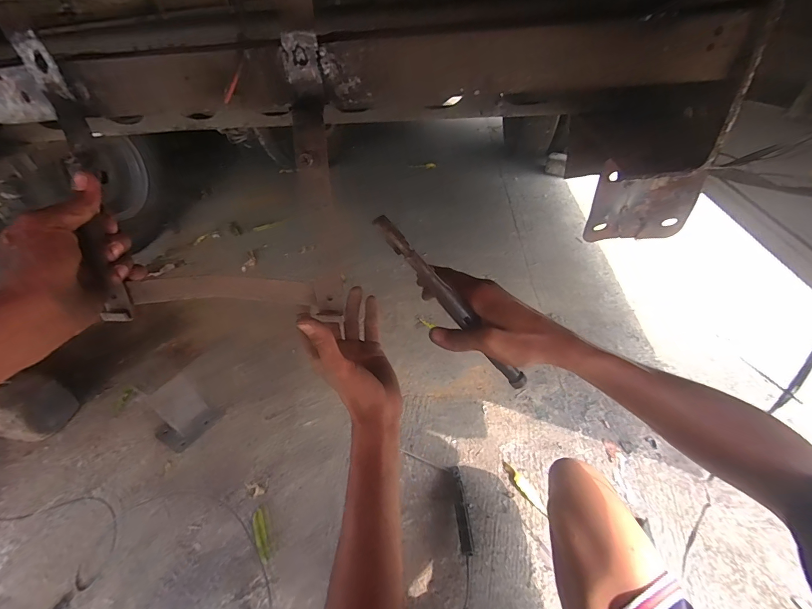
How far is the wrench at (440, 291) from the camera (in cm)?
33.8
